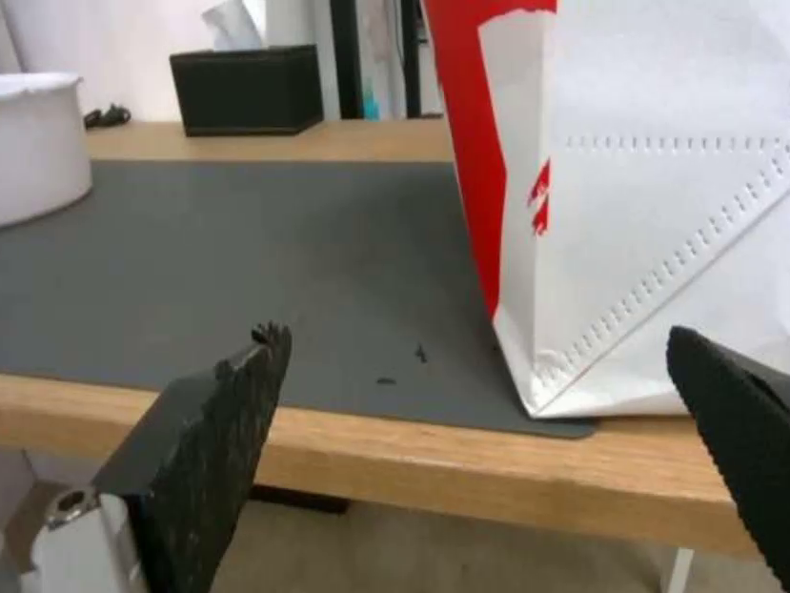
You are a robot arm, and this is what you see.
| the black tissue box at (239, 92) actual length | 22.7 centimeters |
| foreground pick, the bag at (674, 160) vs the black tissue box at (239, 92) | the bag |
